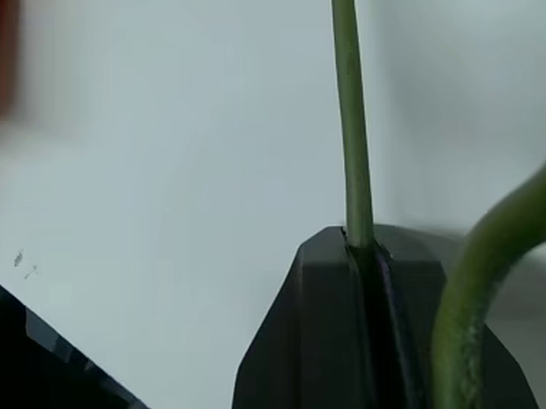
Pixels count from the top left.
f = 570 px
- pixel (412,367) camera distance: 6 centimeters.
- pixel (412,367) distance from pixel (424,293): 1 centimeter.
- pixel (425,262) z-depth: 8 centimeters.
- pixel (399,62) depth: 10 centimeters.
